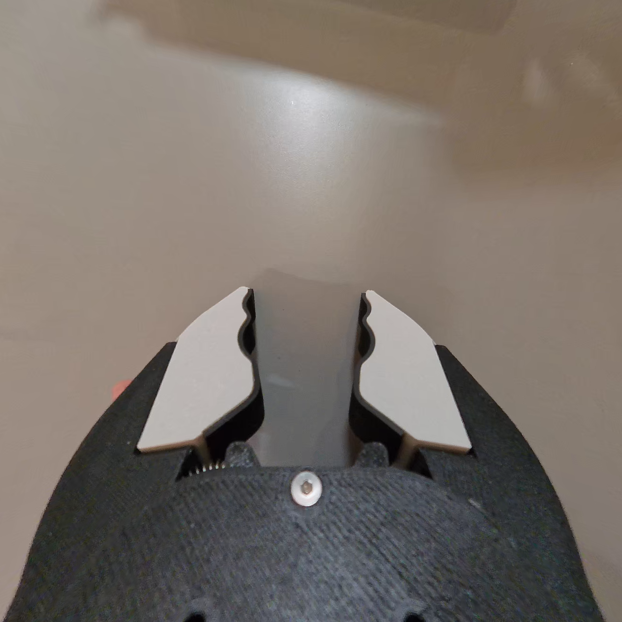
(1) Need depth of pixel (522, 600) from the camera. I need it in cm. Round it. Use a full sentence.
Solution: The depth of pixel (522, 600) is 4 cm.
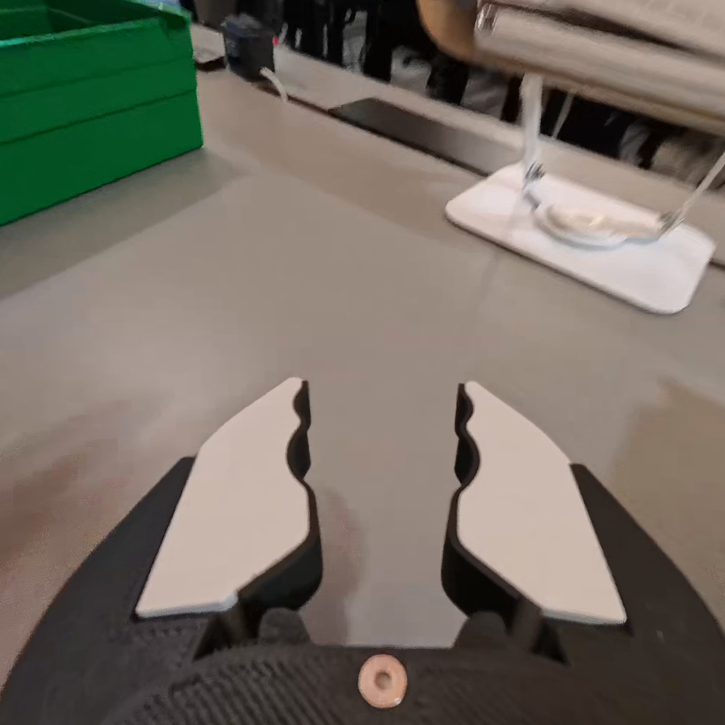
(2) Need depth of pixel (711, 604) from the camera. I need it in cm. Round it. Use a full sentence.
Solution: The depth of pixel (711, 604) is 16 cm.
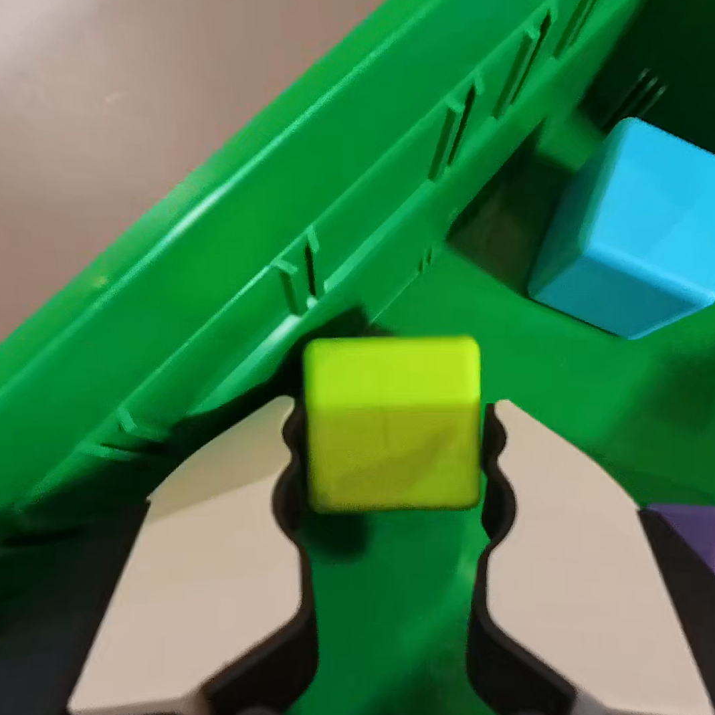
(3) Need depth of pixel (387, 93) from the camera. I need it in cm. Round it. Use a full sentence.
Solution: The depth of pixel (387, 93) is 9 cm.
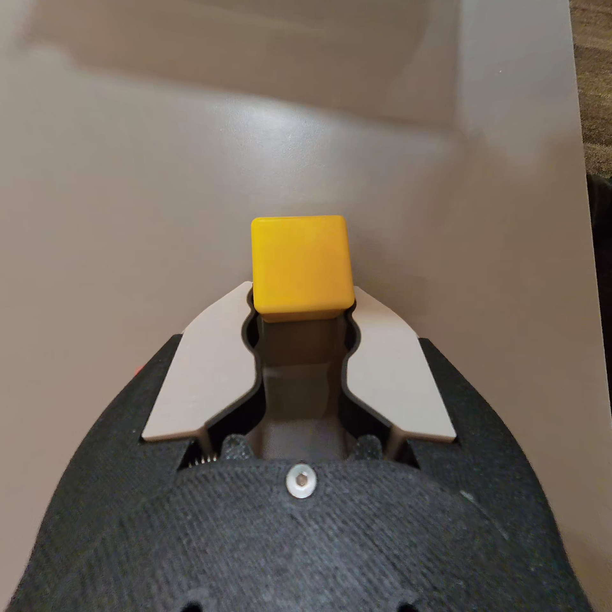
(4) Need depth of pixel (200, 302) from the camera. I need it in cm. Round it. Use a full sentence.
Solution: The depth of pixel (200, 302) is 14 cm.
